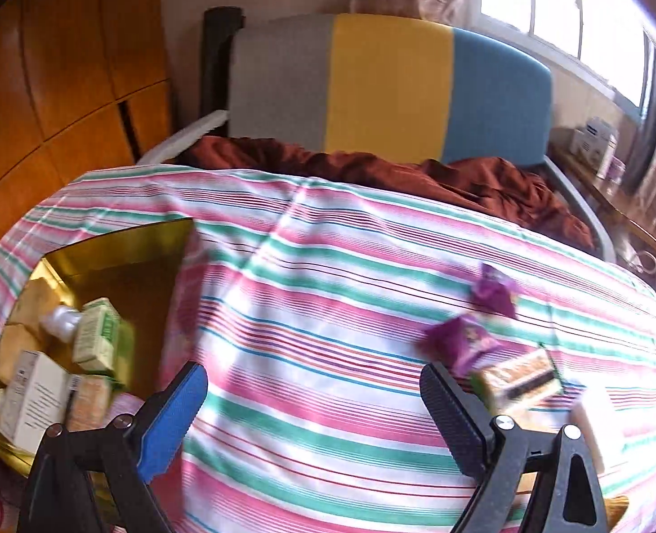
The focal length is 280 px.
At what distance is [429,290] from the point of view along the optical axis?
26.8 cm

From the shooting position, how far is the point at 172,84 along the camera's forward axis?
1.019 metres

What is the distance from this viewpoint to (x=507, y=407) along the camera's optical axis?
6.41 inches

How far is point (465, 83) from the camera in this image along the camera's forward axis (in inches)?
24.77

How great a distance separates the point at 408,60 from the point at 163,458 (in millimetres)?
949

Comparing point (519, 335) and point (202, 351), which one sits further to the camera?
point (519, 335)

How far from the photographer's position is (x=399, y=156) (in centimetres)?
82.0

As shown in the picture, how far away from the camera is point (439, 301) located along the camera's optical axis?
0.259m

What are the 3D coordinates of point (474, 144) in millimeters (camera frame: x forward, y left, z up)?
(723, -465, 390)

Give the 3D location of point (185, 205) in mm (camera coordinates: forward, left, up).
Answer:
(364, 209, 93)

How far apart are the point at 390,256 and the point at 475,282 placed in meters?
0.103

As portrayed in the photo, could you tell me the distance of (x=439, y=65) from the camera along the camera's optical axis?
0.623 metres

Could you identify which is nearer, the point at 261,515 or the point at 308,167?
the point at 261,515

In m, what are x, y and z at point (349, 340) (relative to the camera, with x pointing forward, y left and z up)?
(0.225, -0.018, -0.061)

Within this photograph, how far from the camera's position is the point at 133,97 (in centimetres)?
81.2

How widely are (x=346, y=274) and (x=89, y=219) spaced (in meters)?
0.477

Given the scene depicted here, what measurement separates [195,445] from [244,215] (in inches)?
10.76

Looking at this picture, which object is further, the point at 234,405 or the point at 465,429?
the point at 234,405

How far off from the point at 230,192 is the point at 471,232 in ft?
1.141

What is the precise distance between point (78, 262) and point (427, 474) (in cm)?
45.4

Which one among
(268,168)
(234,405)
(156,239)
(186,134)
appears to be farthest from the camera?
(186,134)

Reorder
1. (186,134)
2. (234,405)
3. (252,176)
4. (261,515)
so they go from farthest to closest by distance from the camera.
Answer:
(186,134), (252,176), (234,405), (261,515)

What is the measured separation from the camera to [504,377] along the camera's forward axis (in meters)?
0.183
